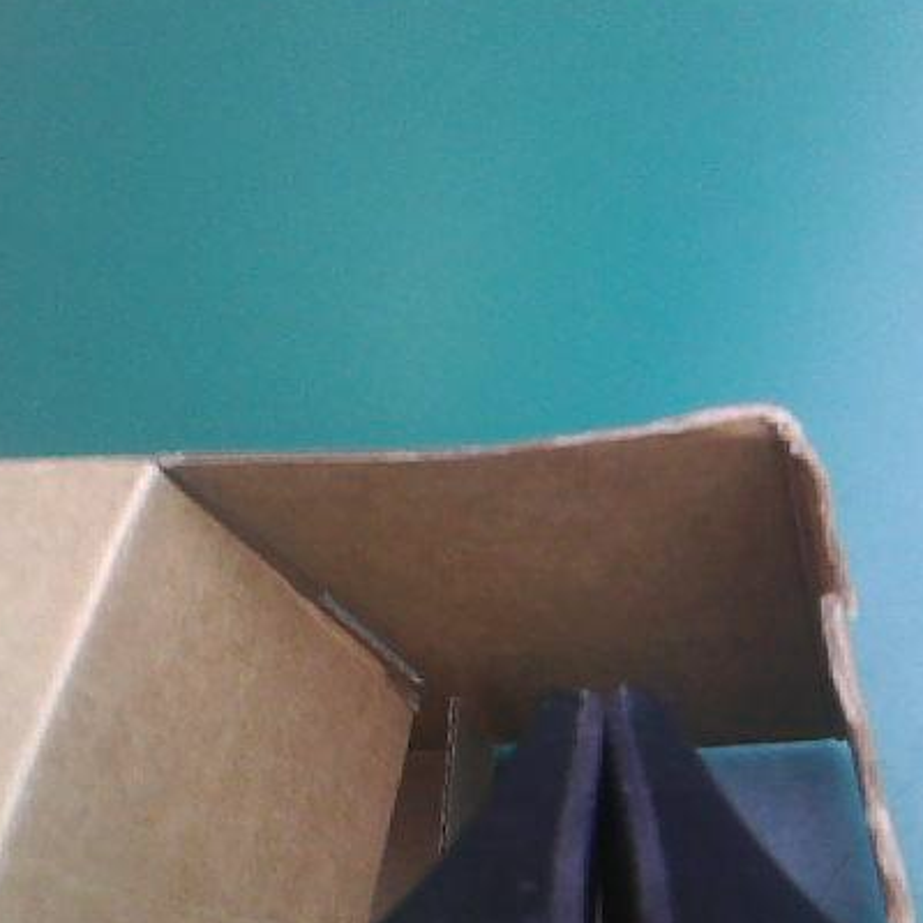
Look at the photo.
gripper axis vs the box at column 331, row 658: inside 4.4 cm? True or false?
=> False
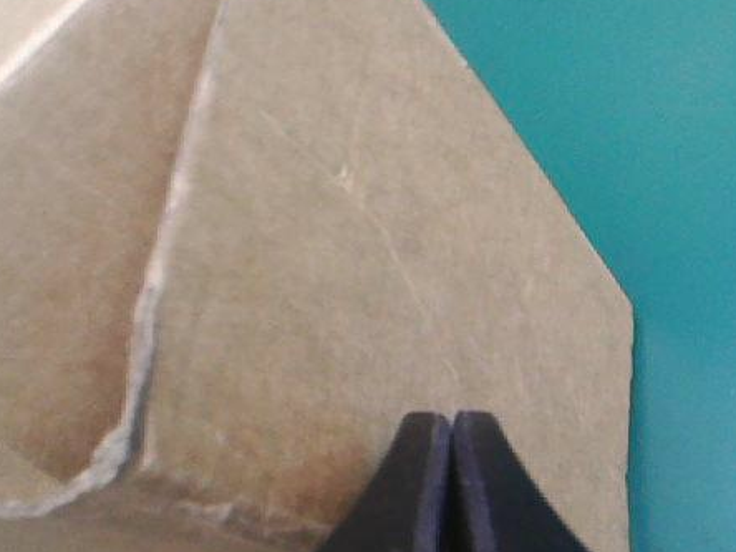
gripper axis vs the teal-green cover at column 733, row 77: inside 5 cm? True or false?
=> False
